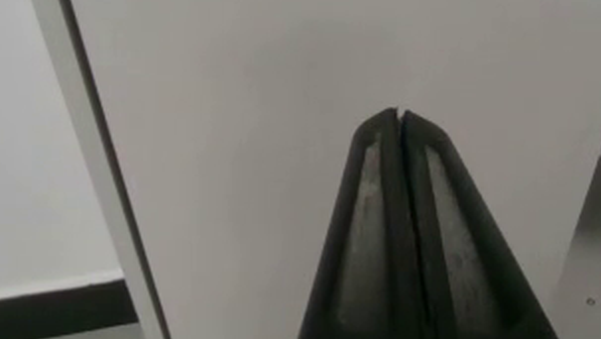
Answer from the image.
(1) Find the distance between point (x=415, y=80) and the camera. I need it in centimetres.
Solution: around 31.3 cm
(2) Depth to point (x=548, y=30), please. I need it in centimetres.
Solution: around 30.8 cm
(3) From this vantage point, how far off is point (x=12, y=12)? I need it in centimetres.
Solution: around 60.6 cm
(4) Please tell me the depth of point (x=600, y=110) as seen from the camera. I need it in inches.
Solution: around 13.7 in
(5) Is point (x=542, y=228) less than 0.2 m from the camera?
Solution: no
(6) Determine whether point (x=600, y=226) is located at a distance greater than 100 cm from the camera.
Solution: no
